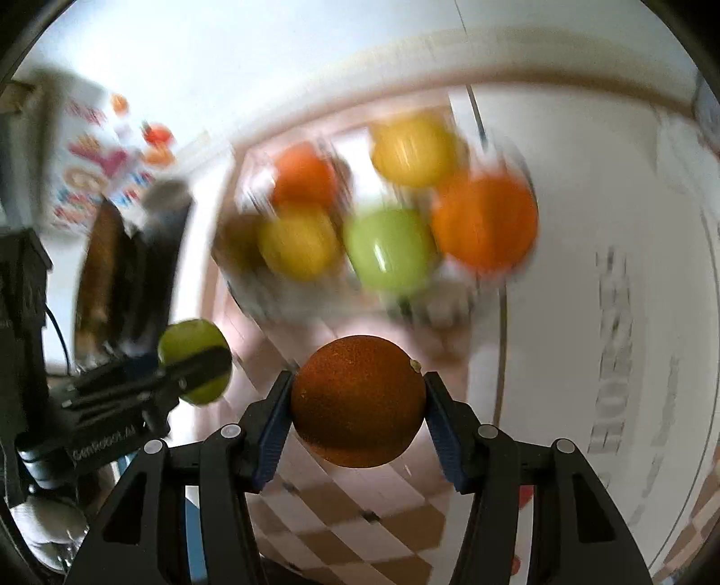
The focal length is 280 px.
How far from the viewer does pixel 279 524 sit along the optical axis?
0.698 ft

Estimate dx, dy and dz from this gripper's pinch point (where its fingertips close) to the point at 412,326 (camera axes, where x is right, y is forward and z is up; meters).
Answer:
(0.037, 0.061, 0.022)

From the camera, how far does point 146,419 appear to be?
0.281ft

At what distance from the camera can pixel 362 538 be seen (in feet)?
0.574

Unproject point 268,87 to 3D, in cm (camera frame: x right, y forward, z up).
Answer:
(-10.8, 24.6, 26.3)

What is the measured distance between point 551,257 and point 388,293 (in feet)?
0.378

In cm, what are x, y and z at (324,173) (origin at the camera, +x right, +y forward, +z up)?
(-2.5, 19.1, 9.9)

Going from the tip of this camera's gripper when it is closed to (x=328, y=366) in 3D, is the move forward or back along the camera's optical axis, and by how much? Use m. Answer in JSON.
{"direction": "back", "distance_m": 0.034}

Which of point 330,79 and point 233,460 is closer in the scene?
point 233,460

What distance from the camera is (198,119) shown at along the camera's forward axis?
0.280 m

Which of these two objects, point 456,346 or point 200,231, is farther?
point 200,231

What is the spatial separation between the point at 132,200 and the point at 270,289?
1.829 ft

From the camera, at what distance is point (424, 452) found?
171mm

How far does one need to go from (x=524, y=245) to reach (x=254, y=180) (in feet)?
1.013

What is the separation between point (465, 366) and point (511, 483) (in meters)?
0.125

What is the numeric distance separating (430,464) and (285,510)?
6.23 inches

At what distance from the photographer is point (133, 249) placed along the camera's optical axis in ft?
1.067

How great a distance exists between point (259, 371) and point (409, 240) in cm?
18.7

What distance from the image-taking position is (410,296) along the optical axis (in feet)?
0.568

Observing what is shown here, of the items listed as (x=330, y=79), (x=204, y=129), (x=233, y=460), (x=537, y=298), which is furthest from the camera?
(x=204, y=129)

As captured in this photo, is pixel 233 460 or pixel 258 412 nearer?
pixel 233 460

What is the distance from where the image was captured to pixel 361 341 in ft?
0.334

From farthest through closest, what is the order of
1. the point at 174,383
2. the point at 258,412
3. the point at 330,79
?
the point at 330,79 → the point at 174,383 → the point at 258,412

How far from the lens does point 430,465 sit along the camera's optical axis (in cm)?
16.7

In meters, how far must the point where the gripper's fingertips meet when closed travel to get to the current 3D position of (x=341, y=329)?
0.089

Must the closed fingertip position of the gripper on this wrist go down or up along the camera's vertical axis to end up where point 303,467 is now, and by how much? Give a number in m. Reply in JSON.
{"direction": "down", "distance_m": 0.105}

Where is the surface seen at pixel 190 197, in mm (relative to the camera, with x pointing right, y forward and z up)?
(-291, 391, 187)
